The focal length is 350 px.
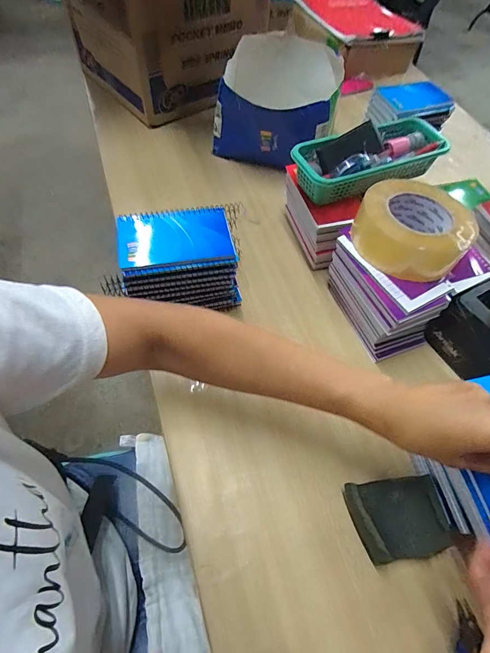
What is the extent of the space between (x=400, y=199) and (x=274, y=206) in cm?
24.3

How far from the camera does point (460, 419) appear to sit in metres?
0.27

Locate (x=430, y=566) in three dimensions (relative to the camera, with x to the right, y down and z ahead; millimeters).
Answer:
(187, 242, 358)

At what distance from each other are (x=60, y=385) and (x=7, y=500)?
0.08m

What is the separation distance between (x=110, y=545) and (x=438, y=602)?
359 millimetres

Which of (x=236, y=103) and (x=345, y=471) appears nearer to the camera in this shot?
(x=345, y=471)

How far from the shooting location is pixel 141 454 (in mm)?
562

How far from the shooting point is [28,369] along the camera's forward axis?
22.6 centimetres

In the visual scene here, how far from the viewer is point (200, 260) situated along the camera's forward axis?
1.342ft

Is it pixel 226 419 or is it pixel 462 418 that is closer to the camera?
pixel 462 418

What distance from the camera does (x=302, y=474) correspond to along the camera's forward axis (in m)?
0.40

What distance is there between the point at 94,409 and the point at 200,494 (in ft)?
3.68

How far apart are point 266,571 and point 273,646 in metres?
0.06

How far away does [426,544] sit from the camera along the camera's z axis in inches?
13.88

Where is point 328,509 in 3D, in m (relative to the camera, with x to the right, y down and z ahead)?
(0.090, 0.198, 0.382)

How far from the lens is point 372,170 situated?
0.47 metres

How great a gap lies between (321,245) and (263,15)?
0.61 metres

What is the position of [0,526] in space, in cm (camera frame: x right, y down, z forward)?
(-14.1, 11.5, 20.4)

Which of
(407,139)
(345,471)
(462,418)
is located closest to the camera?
(462,418)

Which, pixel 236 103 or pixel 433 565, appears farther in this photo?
pixel 236 103

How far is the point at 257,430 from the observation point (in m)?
0.42

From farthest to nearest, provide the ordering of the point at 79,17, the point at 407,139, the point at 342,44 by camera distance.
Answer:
the point at 342,44
the point at 79,17
the point at 407,139

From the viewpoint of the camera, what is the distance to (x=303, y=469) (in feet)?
1.32
